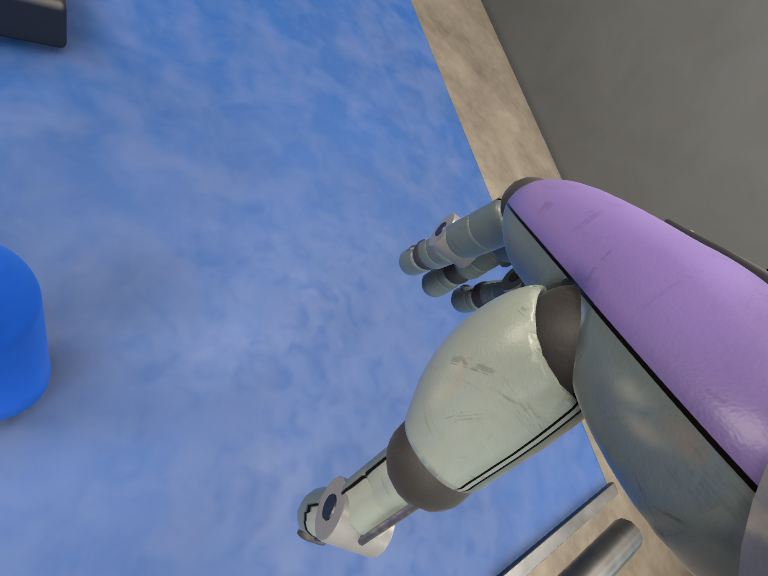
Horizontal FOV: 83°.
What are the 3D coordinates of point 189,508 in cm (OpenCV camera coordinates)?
(-13.6, 15.4, 30.3)

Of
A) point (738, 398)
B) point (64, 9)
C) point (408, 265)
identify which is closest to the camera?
point (738, 398)

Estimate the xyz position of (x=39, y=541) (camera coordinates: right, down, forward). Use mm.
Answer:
(-203, 150, 255)

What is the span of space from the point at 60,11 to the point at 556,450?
2.162 feet

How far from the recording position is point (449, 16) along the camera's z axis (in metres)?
2.63

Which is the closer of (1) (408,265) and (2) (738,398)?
(2) (738,398)

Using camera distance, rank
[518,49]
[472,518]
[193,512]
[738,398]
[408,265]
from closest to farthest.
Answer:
1. [738,398]
2. [408,265]
3. [193,512]
4. [472,518]
5. [518,49]

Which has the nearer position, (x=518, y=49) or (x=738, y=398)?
(x=738, y=398)

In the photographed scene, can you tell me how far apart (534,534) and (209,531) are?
1.123ft

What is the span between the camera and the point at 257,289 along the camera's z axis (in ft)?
1.29

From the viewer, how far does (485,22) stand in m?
2.90

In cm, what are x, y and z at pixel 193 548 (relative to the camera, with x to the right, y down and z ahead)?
(-13.0, 17.8, 29.6)

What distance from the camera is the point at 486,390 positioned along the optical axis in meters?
0.08

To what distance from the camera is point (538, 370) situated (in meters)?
0.08

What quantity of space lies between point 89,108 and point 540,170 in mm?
2542

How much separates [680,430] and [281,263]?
0.39m

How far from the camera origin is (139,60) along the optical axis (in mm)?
411

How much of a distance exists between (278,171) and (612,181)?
8.138 feet

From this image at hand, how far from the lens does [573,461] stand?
1.794 feet

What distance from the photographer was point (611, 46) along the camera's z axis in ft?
7.80

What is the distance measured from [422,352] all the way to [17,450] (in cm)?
34.0

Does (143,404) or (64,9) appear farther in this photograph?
(64,9)

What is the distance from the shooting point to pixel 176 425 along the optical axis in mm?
317
